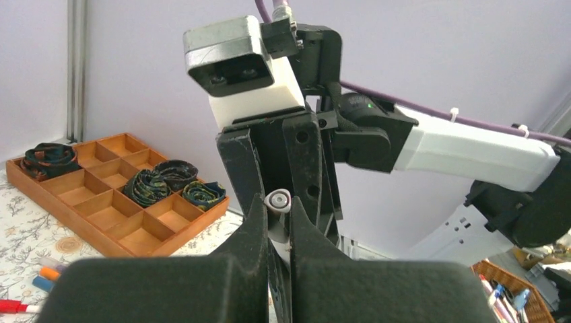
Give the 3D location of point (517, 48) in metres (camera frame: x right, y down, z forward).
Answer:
(0.446, -0.226, 0.554)

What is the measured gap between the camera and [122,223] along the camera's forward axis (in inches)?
20.60

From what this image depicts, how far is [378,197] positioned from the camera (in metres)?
0.737

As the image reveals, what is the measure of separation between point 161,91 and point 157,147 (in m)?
0.153

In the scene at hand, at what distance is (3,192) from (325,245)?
702 millimetres

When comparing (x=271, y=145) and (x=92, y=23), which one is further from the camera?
(x=92, y=23)

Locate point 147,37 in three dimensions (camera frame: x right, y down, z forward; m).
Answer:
(-0.320, -0.291, 0.655)

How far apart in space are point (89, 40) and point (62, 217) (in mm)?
426

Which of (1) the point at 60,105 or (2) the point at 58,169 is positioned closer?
(2) the point at 58,169

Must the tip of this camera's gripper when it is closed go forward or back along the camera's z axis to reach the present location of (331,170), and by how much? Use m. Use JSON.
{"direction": "forward", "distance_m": 0.061}

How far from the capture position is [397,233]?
0.772 meters

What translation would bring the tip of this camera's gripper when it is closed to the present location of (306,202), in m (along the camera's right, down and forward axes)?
(0.014, 0.004, 0.025)

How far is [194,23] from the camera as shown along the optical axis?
0.628 meters

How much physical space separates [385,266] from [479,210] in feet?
1.397

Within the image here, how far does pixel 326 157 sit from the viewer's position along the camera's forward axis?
20.4cm

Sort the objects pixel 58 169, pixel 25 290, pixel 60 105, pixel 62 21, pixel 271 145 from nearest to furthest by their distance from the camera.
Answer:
pixel 271 145
pixel 25 290
pixel 58 169
pixel 62 21
pixel 60 105

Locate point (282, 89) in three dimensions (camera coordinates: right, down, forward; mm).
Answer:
(-3, -47, 180)

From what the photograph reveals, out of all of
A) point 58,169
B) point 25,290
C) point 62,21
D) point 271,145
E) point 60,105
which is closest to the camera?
point 271,145

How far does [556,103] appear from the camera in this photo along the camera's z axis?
0.588 metres

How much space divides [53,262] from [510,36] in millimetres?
902

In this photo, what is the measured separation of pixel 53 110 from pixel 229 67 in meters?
0.770

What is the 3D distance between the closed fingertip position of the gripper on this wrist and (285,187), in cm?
4.5

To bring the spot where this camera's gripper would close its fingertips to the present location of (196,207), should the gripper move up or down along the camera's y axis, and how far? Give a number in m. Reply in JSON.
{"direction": "down", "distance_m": 0.073}

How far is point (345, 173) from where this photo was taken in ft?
2.375

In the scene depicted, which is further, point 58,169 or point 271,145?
point 58,169

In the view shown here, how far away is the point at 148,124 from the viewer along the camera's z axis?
74.6cm

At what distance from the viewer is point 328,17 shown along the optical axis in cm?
58.3
